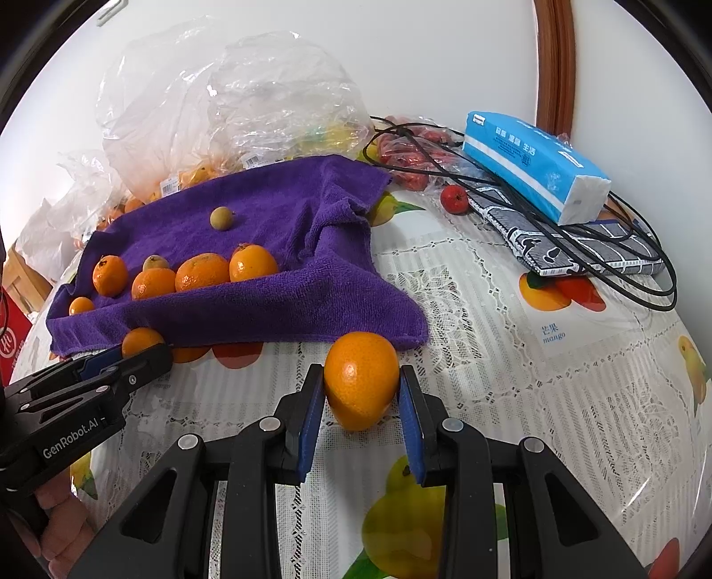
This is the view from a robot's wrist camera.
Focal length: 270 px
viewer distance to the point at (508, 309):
5.9 in
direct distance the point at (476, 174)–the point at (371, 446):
10.3 in
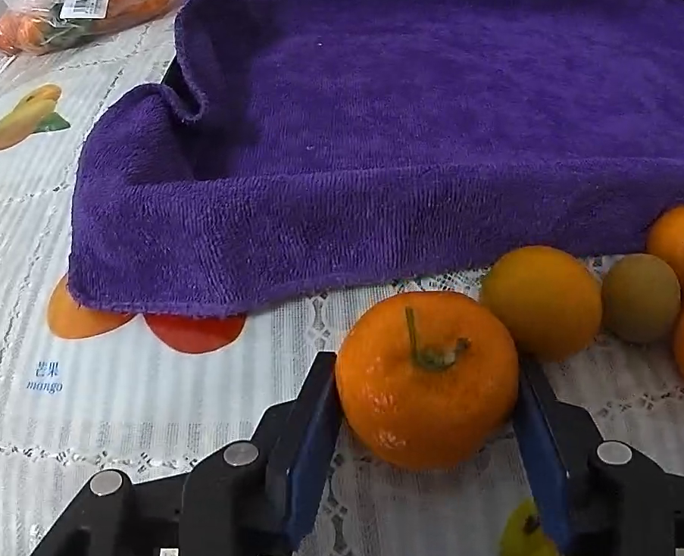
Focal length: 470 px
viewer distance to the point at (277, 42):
9.4 in
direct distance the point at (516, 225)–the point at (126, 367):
5.1 in
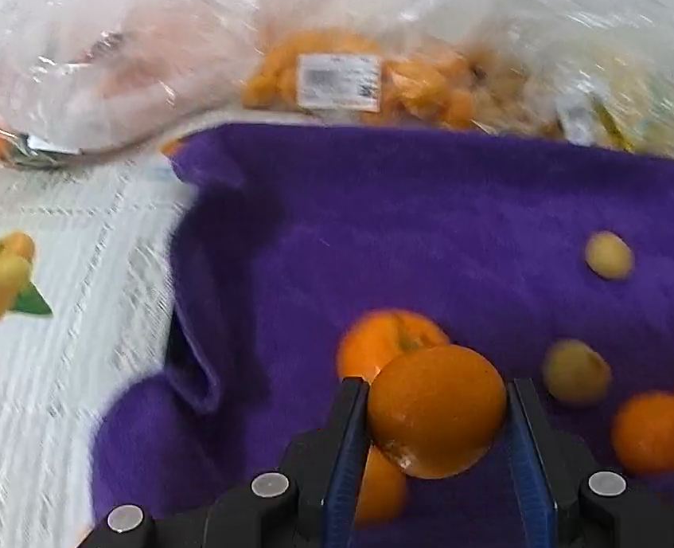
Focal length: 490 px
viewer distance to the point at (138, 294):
8.9 in
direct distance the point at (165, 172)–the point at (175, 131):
1.7 in
